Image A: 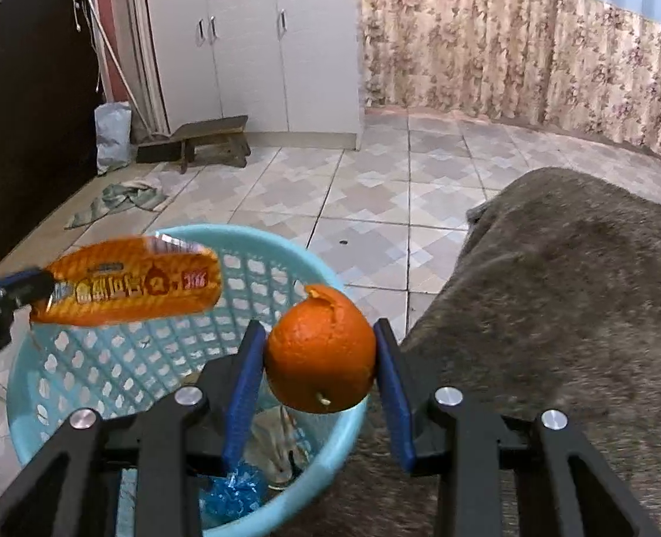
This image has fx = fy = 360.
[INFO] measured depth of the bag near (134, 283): 8.9 inches
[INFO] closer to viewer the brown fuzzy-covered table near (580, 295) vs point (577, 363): point (577, 363)
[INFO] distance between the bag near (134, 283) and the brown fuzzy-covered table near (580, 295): 12.4 inches
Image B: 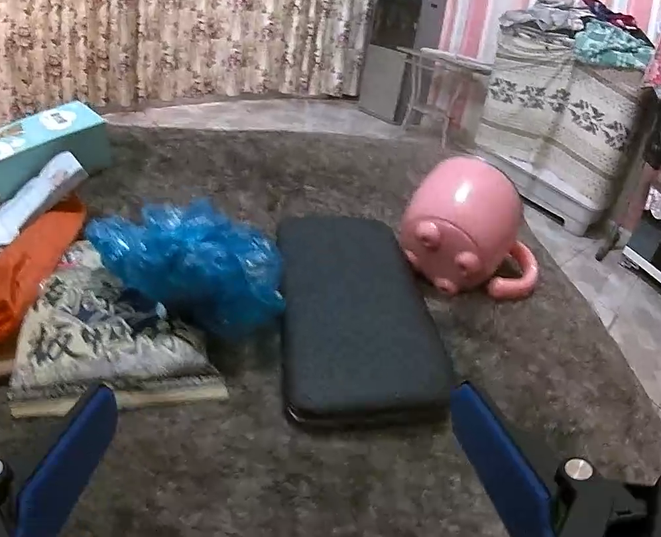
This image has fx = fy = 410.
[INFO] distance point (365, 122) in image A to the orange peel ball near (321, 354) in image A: 78.0 inches
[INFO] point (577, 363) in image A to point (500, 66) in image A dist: 84.3 inches
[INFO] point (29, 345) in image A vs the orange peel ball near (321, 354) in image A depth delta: 3.3 inches
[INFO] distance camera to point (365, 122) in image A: 74.6 inches
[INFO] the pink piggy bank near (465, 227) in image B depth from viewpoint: 9.5 inches
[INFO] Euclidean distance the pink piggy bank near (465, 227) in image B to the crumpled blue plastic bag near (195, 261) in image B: 6.3 inches
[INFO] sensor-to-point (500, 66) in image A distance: 67.4 inches
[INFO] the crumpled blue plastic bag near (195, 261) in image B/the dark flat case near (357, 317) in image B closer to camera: the crumpled blue plastic bag
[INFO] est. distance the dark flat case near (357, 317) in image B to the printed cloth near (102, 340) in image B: 4.9 inches
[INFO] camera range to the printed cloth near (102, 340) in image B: 6.3 inches
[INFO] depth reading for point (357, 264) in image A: 40.6 inches
